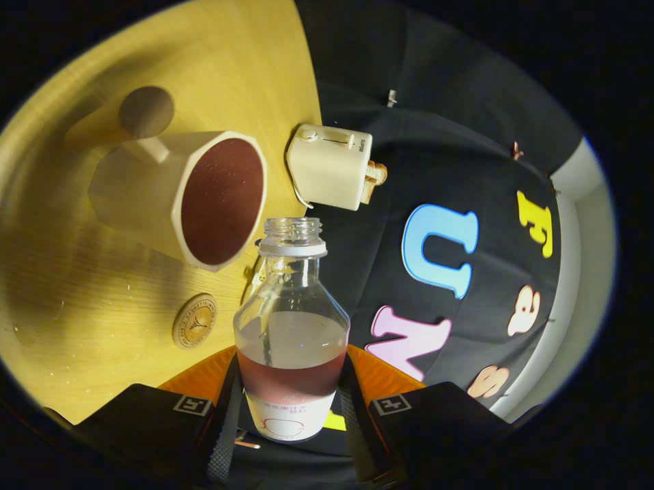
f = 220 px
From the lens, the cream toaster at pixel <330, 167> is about 0.38 m away.
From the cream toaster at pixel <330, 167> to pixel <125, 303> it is 0.38 m.
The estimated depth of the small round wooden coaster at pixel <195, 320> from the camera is 0.24 m.
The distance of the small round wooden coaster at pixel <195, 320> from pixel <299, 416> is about 0.22 m.
